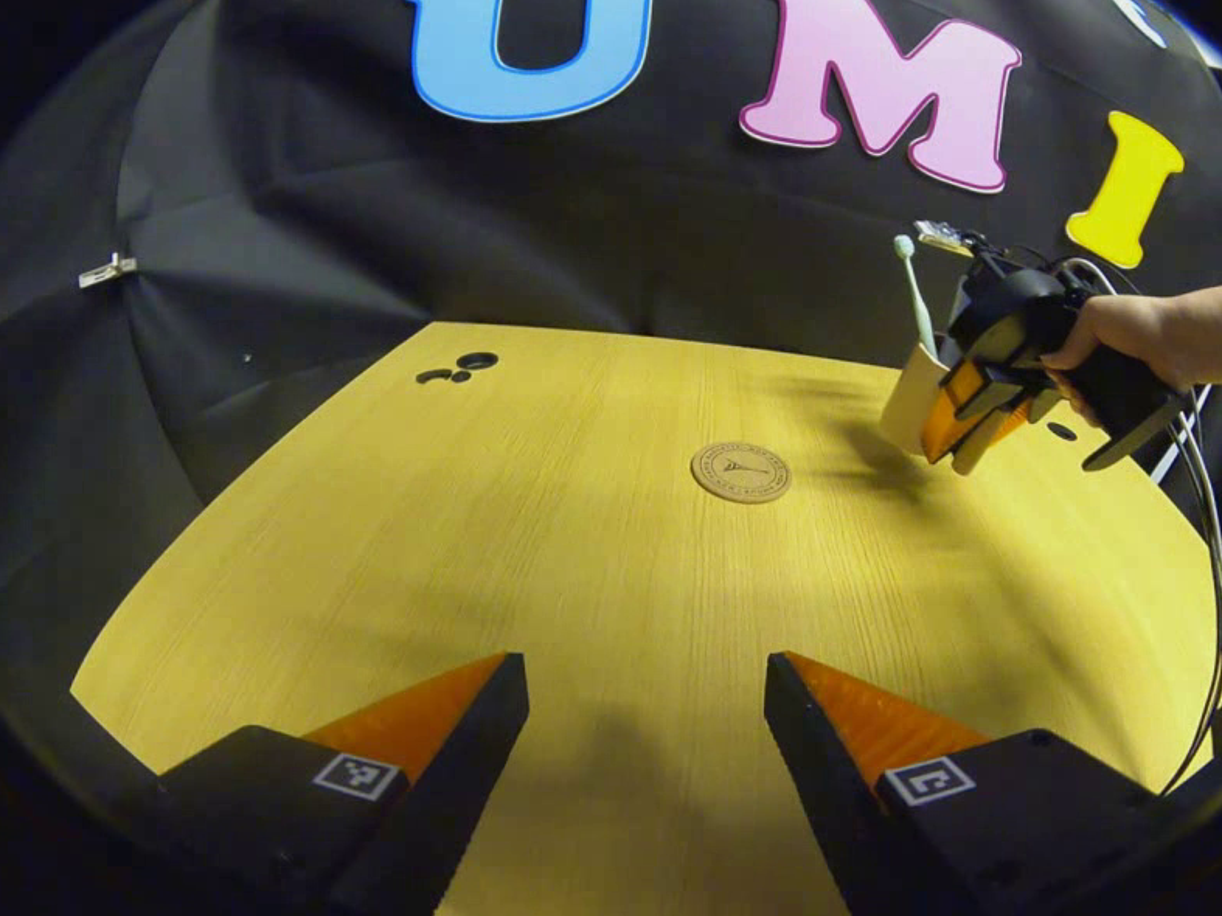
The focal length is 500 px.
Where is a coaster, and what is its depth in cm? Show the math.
Pixel: (739, 472)
Opposite edges: (691, 472), (789, 472)
Size in the image = 789 - 691 = 98 px
True size ~ 8.9 cm
Distance from the camera = focal length * true size / size in the image = 500 * 8.9 / 98 = 45.4 cm
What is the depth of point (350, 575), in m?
0.28
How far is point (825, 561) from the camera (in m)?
0.34
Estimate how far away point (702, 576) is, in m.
0.32
